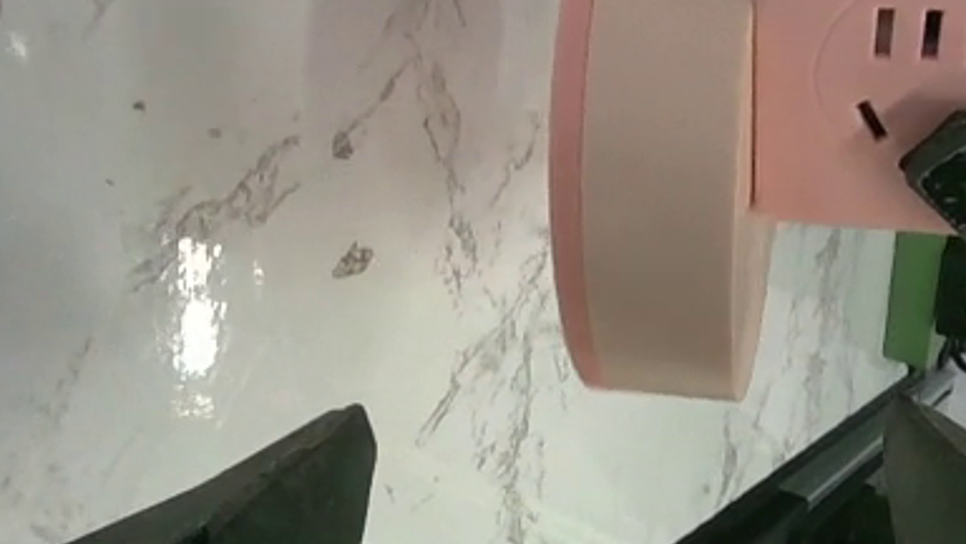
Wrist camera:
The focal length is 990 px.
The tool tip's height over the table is 8.1 centimetres.
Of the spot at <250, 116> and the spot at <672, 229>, the spot at <250, 116> is lower.
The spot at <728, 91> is 8.8 centimetres above the table.
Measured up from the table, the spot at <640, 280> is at 7.8 centimetres.
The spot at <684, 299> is 8.5 centimetres above the table.
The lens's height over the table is 14.7 centimetres.
